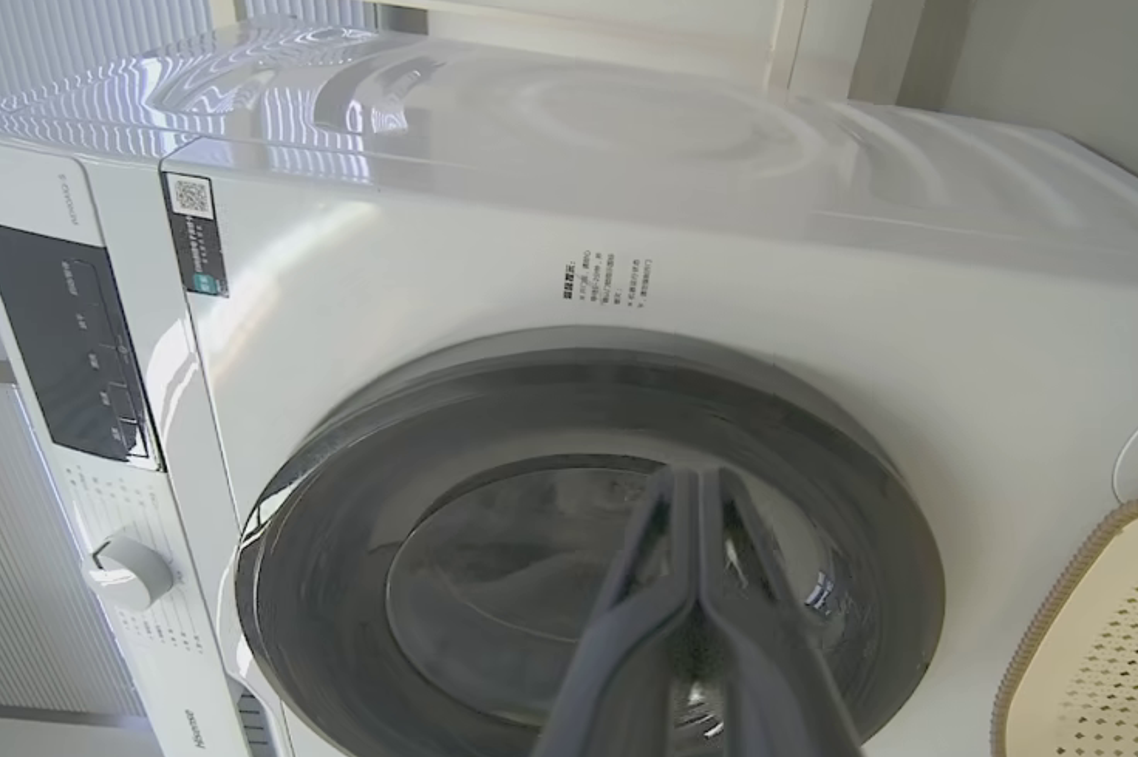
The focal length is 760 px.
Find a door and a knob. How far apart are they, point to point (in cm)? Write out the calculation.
Door: at (333, 583), depth: about 47.4 cm
Knob: at (133, 575), depth: about 49.3 cm
Gap in the image plane: about 14.4 cm
Depth gap = 49.3 - 47.4 = 1.9 cm
Straight-line distance = sqrt(gap in the image plane^2 + depth gap^2) = sqrt(14.4^2 + 1.9^2) = 14.5 cm
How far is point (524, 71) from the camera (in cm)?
62.3
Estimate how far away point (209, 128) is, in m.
0.406
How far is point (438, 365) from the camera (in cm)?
40.4
